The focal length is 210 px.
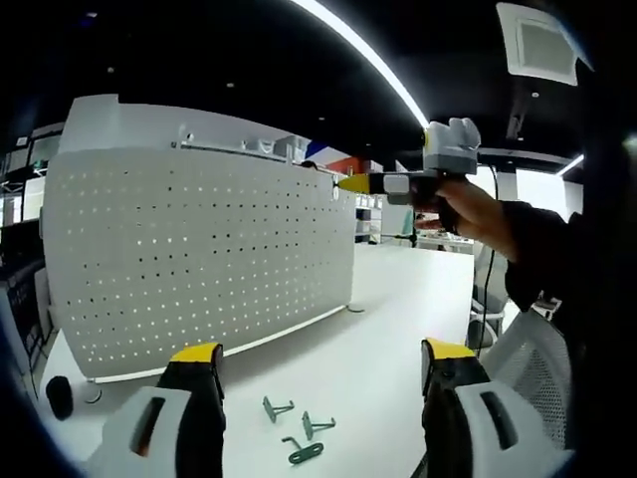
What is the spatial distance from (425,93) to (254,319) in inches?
134.01

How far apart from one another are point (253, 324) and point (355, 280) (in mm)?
583

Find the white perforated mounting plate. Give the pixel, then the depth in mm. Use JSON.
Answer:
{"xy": [199, 259], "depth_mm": 300}

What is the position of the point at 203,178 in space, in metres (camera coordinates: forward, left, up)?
(0.287, 0.186, 0.106)

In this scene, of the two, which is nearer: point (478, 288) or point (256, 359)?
point (256, 359)

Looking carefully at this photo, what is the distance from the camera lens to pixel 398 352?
37.6 cm

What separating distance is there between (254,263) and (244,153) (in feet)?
7.769

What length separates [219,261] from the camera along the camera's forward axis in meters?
0.327

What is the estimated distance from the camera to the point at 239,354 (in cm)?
35.6

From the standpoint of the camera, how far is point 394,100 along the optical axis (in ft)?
8.387

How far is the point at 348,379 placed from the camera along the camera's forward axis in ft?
0.996

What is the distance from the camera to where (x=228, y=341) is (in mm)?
347

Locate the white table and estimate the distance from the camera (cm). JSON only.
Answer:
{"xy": [378, 339], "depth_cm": 43.4}

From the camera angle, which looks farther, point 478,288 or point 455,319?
point 478,288

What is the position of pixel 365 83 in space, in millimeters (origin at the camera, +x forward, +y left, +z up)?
(2189, -608, 2194)

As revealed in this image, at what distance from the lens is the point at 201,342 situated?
0.306 metres

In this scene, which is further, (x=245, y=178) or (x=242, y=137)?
(x=242, y=137)

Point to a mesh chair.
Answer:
(523, 373)

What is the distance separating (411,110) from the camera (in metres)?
2.331

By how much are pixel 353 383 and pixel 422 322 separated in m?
0.302
